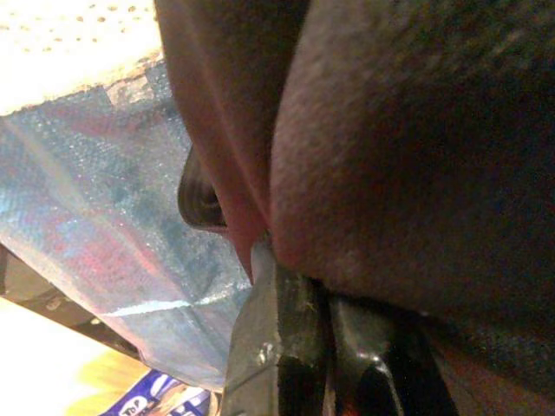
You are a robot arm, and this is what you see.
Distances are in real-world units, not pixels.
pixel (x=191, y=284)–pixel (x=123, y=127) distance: 173 millimeters
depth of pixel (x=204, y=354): 440 millimeters
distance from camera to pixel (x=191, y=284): 336 millimeters
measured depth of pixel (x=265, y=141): 64 millimeters
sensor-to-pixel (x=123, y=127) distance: 219 millimeters
